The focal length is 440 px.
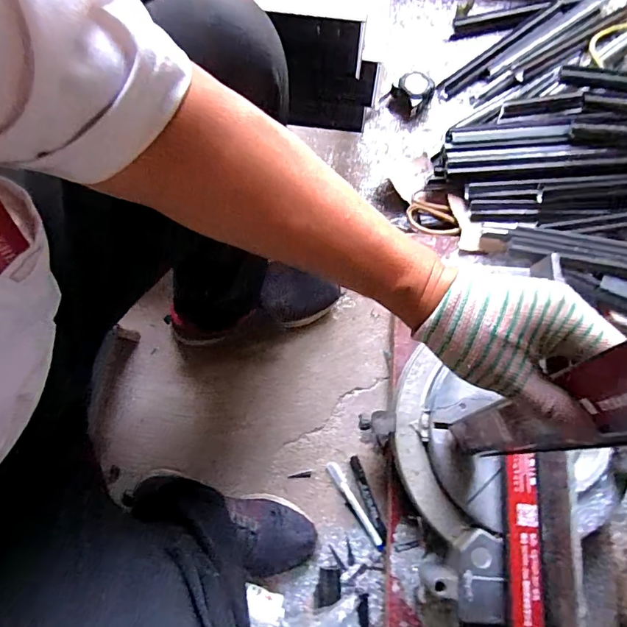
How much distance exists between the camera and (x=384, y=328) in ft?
2.511

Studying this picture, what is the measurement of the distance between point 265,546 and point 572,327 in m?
0.545

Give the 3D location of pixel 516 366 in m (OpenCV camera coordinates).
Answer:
(0.127, 0.033, 0.277)

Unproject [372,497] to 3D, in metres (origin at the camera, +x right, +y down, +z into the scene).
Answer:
(0.093, 0.288, 0.693)

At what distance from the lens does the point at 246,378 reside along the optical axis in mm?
745

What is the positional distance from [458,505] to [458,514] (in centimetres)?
1.4

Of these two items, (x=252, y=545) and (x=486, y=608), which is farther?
(x=252, y=545)

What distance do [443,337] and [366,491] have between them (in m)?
0.480

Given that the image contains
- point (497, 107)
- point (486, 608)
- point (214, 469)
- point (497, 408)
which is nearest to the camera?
point (497, 408)

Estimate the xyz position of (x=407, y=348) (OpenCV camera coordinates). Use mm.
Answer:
(152, 57, 719)

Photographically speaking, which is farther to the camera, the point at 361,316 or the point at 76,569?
the point at 361,316

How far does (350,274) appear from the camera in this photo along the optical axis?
0.999ft

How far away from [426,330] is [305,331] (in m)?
0.465

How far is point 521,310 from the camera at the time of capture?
271 mm

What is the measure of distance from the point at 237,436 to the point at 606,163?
2.564 feet

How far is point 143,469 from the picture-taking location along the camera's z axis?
0.708 m

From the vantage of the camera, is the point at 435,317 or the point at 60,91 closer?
the point at 60,91

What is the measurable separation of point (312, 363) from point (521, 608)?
431mm

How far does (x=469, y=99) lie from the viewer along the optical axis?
854 millimetres

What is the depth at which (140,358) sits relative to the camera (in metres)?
0.749

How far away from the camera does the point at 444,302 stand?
29.2 centimetres

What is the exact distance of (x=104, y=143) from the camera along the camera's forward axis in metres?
0.255

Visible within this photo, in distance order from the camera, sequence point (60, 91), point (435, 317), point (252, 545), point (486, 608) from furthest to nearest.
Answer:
point (252, 545)
point (486, 608)
point (435, 317)
point (60, 91)
